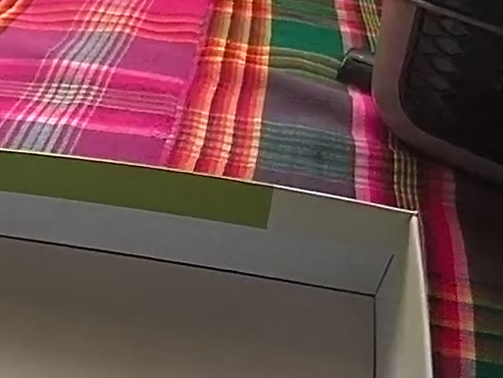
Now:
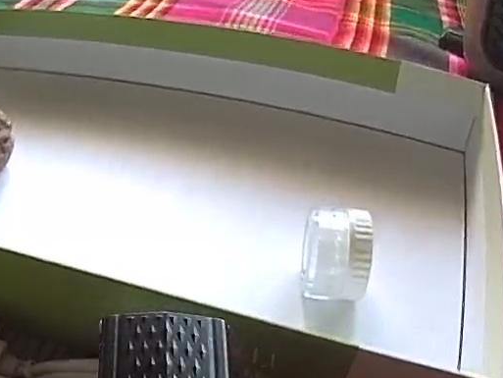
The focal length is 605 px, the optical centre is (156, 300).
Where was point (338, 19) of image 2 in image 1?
[199, 51]
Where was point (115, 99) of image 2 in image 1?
out of view
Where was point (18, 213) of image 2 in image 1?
out of view
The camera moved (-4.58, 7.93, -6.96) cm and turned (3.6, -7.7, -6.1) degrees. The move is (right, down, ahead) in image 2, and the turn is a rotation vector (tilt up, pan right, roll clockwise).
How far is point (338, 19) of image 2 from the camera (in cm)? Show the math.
Same point in image 1: (199, 51)
Lens distortion: too large to triangulate
Estimated depth ~ 32.6 cm
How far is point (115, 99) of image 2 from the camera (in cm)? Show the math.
Same point in image 1: out of view, so can't triangulate
Estimated depth ~ 26.0 cm
